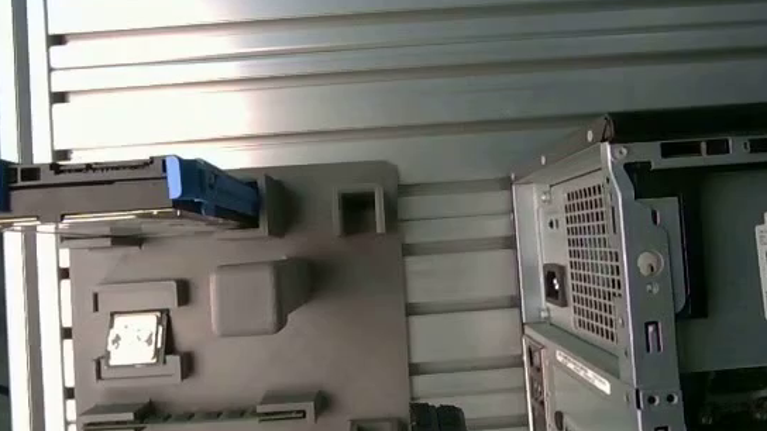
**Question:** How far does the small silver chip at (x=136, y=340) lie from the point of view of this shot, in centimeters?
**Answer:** Around 35.5 cm.

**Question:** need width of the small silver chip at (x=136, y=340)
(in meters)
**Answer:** It measures about 0.036 m.

